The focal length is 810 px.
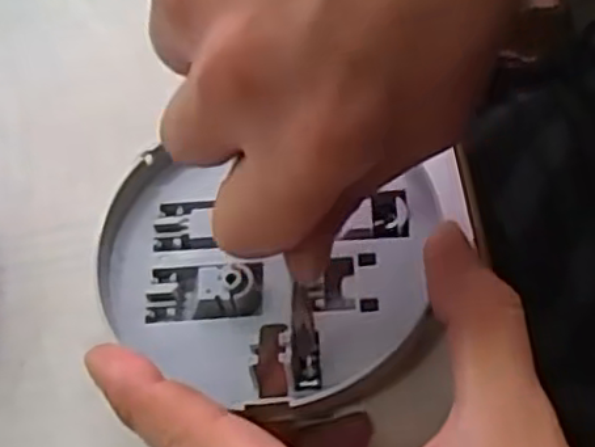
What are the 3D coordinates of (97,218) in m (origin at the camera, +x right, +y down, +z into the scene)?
(-0.068, -0.002, 0.292)

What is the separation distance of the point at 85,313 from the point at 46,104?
8.0 centimetres

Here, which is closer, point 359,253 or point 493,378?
point 493,378

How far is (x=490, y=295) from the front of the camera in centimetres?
21.8

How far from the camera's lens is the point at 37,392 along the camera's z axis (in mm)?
275

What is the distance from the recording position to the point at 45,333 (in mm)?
282

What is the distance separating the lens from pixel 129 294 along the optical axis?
0.855 ft

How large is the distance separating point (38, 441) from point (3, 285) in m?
0.05

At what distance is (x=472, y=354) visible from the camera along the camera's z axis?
21.2 cm

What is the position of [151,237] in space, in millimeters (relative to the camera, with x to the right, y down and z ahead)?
(-45, 4, 267)

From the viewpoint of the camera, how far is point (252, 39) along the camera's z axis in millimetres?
176

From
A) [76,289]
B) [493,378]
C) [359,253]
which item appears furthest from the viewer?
[76,289]

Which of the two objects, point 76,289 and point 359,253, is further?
point 76,289

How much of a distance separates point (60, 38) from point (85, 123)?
3.8 centimetres

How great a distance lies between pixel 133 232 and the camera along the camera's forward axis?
26.9cm

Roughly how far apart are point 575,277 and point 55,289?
0.25 meters

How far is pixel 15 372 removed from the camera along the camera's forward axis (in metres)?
0.28

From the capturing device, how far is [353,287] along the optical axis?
0.25 metres

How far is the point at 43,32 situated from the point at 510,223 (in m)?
0.24

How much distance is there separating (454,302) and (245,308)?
6.6 cm

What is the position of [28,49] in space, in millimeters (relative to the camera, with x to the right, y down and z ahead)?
(-99, -66, 315)

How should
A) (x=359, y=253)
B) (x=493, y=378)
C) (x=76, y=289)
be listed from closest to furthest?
(x=493, y=378) → (x=359, y=253) → (x=76, y=289)
